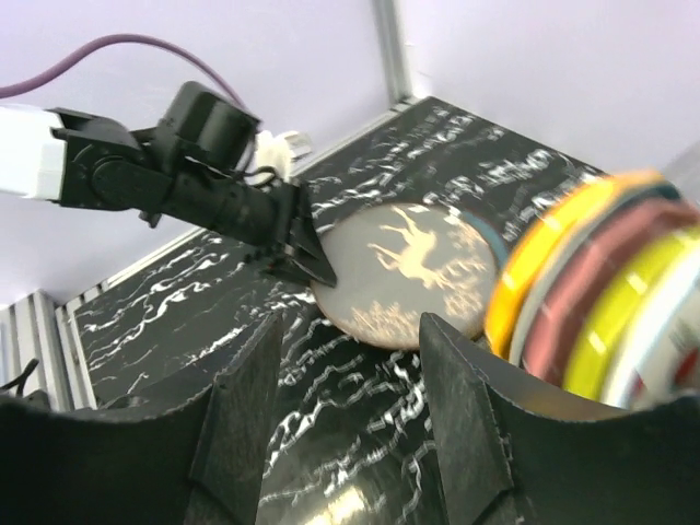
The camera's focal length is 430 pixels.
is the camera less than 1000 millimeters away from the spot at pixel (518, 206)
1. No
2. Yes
2
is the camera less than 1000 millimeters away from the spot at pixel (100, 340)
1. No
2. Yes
2
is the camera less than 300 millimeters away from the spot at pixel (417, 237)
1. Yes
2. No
2
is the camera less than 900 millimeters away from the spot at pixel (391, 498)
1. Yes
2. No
1
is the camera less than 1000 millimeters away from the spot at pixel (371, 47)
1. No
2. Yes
2
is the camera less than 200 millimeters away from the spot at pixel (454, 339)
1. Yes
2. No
1
